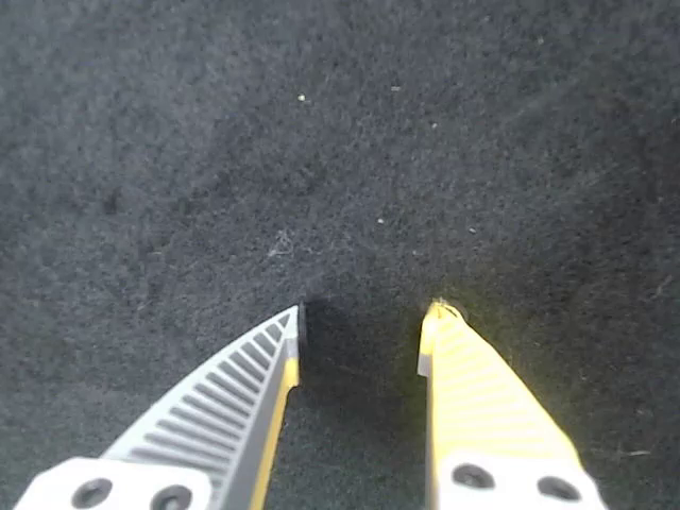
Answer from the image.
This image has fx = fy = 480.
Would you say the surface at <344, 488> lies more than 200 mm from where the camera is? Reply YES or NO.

NO

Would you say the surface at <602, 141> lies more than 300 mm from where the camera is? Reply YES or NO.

NO

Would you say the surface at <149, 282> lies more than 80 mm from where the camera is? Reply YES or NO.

YES

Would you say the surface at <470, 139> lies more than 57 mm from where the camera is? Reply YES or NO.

YES

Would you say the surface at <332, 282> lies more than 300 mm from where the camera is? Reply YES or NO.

NO

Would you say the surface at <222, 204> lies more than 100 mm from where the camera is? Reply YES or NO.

YES

